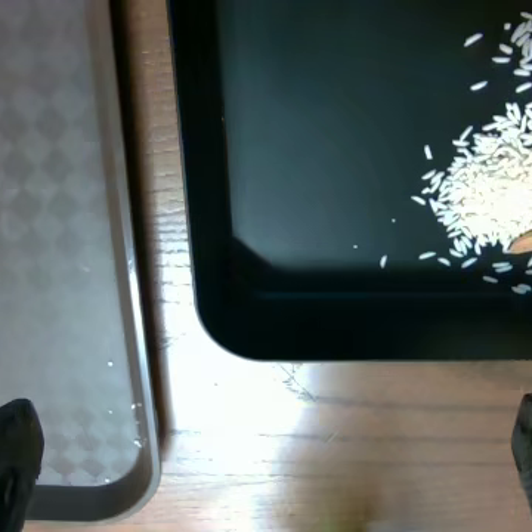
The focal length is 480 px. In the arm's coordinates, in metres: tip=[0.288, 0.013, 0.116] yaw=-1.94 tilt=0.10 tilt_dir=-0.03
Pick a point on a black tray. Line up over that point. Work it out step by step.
Black tray: at (322, 83)
Spot straight below the gripper: (278, 249)
Error right in the image: about 0.017 m
Error up in the image: about 0.070 m
Image right, in the arm's axes = (cos(yaw), sin(yaw)) = (cos(-1.94), sin(-1.94)) = (-0.361, -0.933)
Image up, in the arm's axes = (-sin(yaw), cos(yaw)) = (0.933, -0.361)
Move = error right * image right + error up * image up = 0.017 * (-0.361, -0.933) + 0.070 * (0.933, -0.361) = (0.059, -0.041) m
New position = tip + move = (0.288, 0.013) + (0.059, -0.041) = (0.347, -0.028) m
Distance to move = sqrt(0.059^2 + (-0.041)^2) = 0.072 m
Lined up to begin with (within 0.02 m)? 0.072 >= 0.02, so no
